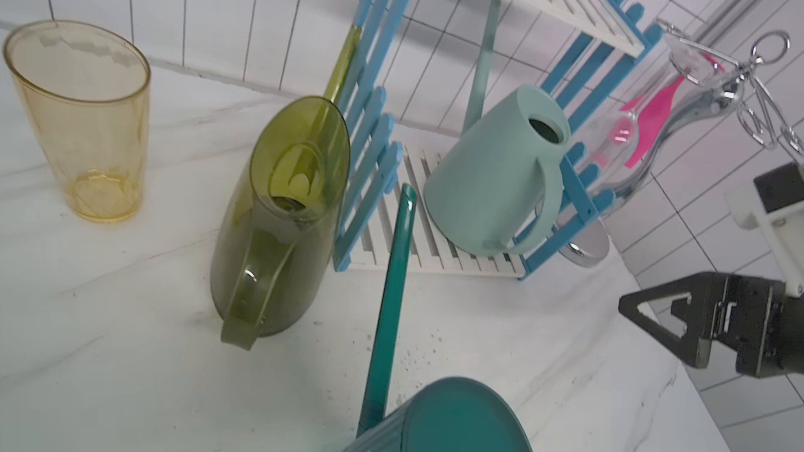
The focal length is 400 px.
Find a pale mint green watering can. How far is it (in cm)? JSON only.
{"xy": [496, 175], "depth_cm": 45.5}
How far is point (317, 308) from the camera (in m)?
0.417
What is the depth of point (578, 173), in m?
0.519
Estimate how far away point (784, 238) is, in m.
0.279
